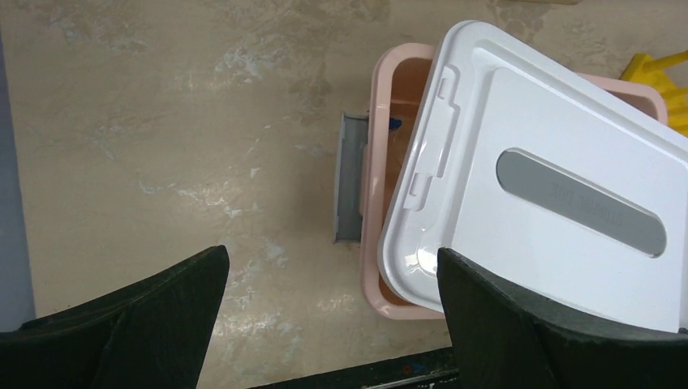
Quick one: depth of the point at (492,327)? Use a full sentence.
The distance between the lens and the point at (492,327) is 3.6 in.

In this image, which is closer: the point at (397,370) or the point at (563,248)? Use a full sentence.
Of the point at (397,370) and the point at (563,248), the shallower in depth is the point at (563,248).

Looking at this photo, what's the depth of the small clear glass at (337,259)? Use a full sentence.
I can't see the small clear glass here.

